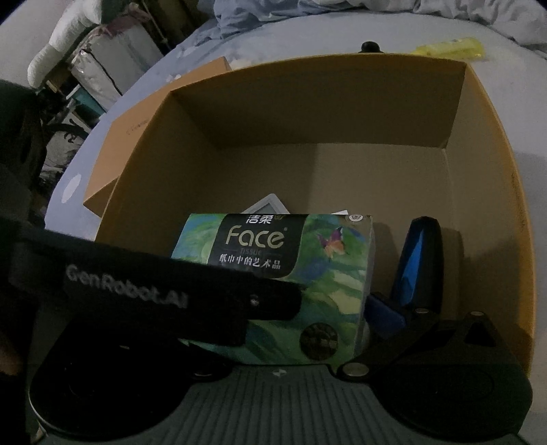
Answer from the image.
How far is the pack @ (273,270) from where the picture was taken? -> The pack @ (273,270) sits about 11.6cm away.
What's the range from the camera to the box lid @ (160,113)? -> Roughly 20.9cm from the viewpoint.
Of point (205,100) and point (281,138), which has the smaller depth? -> It's point (205,100).
